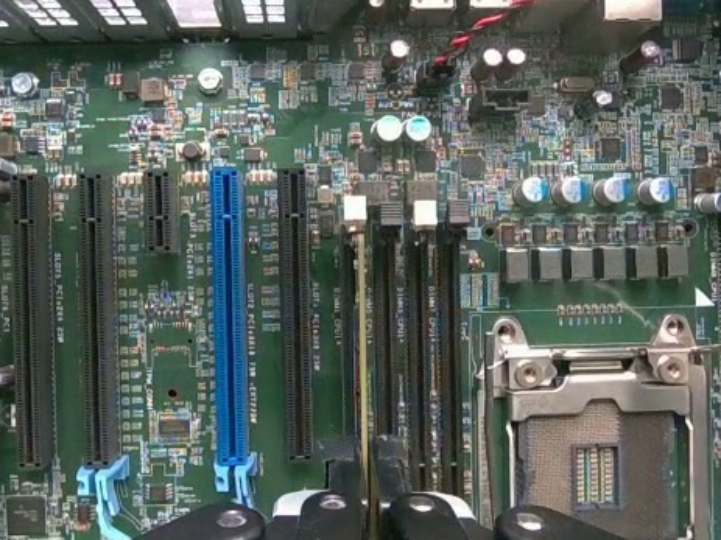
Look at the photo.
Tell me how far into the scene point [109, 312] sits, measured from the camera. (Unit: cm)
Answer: 18.6 cm.
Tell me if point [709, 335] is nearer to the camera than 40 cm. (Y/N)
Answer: Y.
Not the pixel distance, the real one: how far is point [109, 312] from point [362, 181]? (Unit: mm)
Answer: 89 mm.
